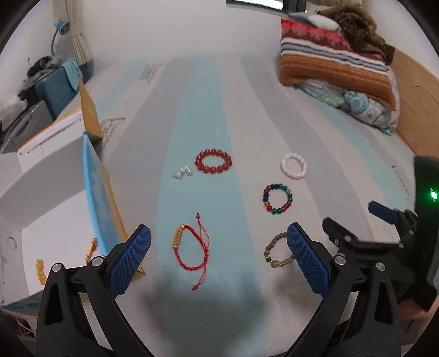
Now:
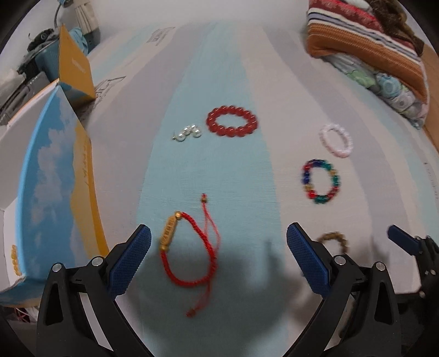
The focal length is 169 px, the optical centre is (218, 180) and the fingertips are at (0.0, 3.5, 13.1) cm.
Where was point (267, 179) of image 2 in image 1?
[239, 201]
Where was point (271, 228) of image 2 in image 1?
[242, 232]
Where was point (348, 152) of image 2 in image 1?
[302, 175]
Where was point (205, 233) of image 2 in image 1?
[200, 236]
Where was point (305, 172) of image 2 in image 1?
[265, 193]
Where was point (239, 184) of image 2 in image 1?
[220, 206]
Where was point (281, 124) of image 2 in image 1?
[249, 160]
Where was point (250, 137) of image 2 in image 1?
[227, 173]
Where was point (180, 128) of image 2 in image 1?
[178, 168]
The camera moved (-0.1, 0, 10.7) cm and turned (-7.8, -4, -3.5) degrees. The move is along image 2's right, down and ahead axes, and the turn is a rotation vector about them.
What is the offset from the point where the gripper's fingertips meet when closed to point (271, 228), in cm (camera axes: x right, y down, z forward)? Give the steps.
In image 1: (242, 232)
Lens distortion: too large to triangulate
Estimated depth ~ 16.1 cm
Right of the camera ~ 5.4 cm
Down from the camera ~ 4.9 cm
Offset = (right, down, depth) - fingertips = (5.4, 4.9, 16.1) - (0.0, 3.5, 13.1) = (5.4, 1.4, 3.0) cm
Between the fingers? no
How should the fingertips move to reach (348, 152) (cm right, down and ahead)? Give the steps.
In image 1: (302, 175)
Lens distortion: too large to triangulate
Estimated depth ~ 20.9 cm
Right of the camera ~ 20.8 cm
Down from the camera ~ -4.5 cm
Offset = (right, down, depth) - fingertips = (20.8, -4.5, 20.9) - (0.0, 3.5, 13.1) = (20.8, -8.0, 7.8) cm
Between the fingers? no
